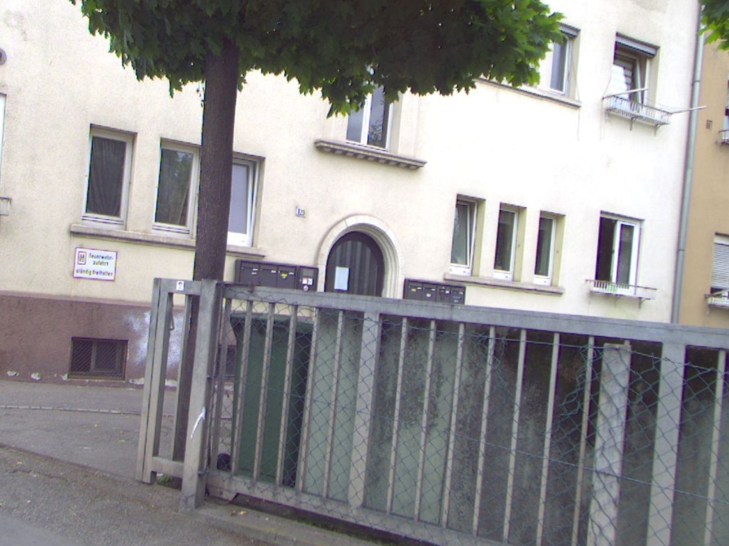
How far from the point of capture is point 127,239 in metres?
7.79

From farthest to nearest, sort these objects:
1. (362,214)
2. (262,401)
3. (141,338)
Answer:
(362,214) > (262,401) > (141,338)

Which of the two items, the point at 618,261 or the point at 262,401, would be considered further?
the point at 618,261

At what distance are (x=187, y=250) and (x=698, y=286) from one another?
9924 mm

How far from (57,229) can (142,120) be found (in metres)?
1.61

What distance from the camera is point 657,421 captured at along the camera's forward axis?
10.4 ft

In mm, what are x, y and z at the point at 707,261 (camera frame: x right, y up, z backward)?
(6228, 194, -13918)

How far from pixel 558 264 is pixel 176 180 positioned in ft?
21.3

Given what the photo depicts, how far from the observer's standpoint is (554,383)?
10.9 feet

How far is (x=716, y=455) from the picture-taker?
9.91ft

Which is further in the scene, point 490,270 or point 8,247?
point 490,270

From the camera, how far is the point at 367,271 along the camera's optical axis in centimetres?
1138

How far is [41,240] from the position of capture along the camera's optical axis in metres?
7.26

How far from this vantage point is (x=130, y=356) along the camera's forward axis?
7.76 metres

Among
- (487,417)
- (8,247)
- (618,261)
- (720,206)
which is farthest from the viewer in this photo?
(720,206)

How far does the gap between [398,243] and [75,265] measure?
14.8ft

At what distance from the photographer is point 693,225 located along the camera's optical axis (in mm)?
13736

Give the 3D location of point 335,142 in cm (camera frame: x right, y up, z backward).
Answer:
(-41, 167, -925)

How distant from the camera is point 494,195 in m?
11.0

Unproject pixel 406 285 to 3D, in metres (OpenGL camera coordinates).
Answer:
(0.57, -0.18, -9.98)

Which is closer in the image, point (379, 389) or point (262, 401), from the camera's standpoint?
point (379, 389)

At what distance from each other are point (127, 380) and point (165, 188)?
2.34 metres

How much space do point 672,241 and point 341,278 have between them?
22.6 ft
